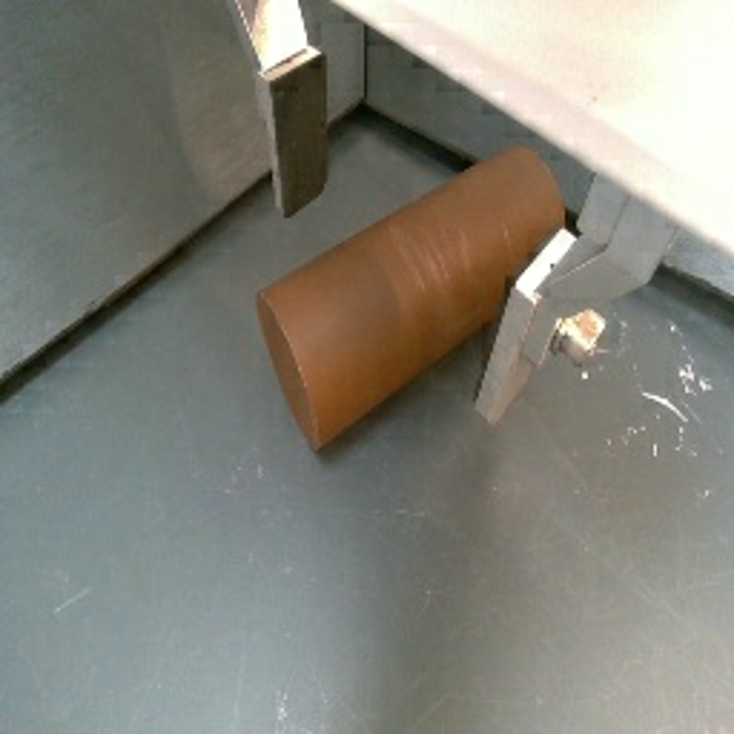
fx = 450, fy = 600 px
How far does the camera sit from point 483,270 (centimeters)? Approx. 14.0 centimeters
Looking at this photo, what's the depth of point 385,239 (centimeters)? Approx. 13.5 centimeters
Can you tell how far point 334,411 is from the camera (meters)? Approx. 0.126 meters
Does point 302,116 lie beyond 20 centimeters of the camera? No
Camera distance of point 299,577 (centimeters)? Approx. 12.7 centimeters
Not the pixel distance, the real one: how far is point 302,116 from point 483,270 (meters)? Approx. 0.064 meters
